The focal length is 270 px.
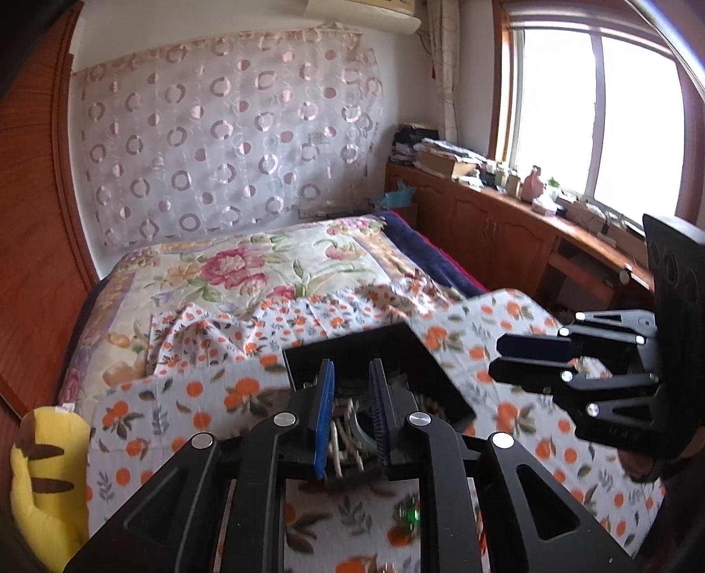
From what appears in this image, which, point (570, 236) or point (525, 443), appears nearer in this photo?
point (525, 443)

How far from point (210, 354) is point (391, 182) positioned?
2.000 m

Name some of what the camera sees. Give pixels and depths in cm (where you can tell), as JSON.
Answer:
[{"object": "cluttered wooden cabinet", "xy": [507, 221], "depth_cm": 124.2}, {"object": "yellow plush toy", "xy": [44, 481]}, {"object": "black open box", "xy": [434, 366], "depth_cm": 23.3}]

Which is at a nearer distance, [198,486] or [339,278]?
[198,486]

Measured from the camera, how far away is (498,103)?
1.326 meters

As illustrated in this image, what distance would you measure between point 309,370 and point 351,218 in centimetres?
127.2

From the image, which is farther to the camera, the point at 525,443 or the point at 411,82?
the point at 411,82

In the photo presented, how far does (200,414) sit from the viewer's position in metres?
0.229

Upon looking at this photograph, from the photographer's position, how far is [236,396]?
0.829ft

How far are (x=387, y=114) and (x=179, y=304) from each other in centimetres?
202.3

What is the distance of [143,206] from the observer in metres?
1.421

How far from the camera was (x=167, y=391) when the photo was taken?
0.794 feet

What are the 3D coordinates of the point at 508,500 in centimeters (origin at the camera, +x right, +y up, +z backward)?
(3.6, -4.6, -4.2)

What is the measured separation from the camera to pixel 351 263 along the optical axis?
1035 millimetres

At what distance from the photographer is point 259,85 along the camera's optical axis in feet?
4.360

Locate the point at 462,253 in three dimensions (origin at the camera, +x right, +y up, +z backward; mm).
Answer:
(701, 298, -1608)

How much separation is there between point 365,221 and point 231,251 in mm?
696

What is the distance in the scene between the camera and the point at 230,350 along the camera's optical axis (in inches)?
22.25
